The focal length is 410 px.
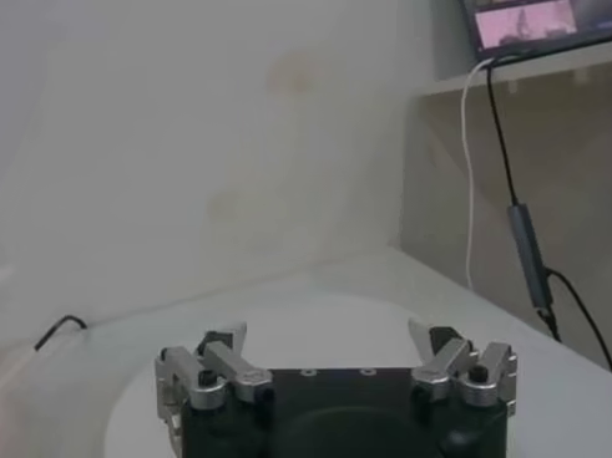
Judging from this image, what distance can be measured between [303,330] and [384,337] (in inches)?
4.06

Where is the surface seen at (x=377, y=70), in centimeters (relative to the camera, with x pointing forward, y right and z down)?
(70.2, 12.1, -27.0)

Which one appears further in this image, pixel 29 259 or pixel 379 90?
pixel 379 90

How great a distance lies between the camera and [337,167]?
2.354 feet

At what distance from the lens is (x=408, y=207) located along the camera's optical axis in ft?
2.524

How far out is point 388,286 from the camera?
1.949ft

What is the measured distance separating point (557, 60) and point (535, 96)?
38.8 centimetres

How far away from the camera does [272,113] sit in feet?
2.196

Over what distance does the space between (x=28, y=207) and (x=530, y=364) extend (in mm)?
689

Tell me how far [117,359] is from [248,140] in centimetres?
37.4

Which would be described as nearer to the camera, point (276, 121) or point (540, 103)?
point (276, 121)

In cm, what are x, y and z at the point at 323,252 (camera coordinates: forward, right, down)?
(74.1, 3.1, 4.2)

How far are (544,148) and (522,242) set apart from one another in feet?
1.351

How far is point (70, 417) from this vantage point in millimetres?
427

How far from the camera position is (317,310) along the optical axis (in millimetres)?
525

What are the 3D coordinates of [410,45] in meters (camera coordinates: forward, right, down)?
(0.709, 0.181, -0.317)

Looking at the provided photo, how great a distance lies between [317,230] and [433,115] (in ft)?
0.974

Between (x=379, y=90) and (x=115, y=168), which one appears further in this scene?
(x=379, y=90)

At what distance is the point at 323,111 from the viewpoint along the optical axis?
0.691 m

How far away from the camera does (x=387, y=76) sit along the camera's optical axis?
70.9 centimetres

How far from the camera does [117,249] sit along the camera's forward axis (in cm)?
64.7
